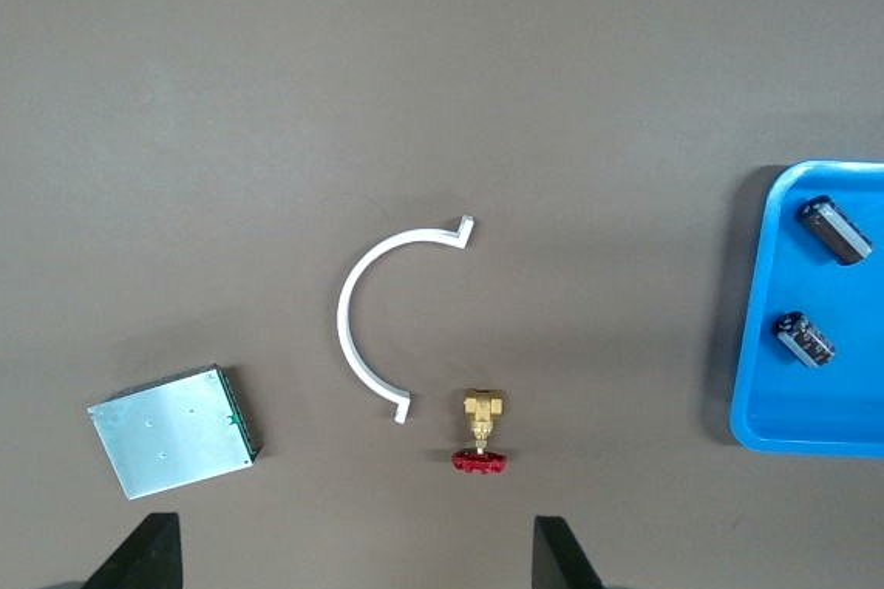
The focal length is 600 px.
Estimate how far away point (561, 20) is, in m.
0.508
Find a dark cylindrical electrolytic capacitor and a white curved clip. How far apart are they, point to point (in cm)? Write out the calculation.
Dark cylindrical electrolytic capacitor: at (796, 331), depth ≈ 52.8 cm
White curved clip: at (456, 238), depth ≈ 52.2 cm
Difference across the image ≈ 31.4 cm
Depth difference = 52.8 - 52.2 = 0.6 cm
Distance = √(difference across the image² + depth difference²) = √(31.4² + 0.6²) = 31.4 cm
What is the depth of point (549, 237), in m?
0.546
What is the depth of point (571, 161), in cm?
53.2
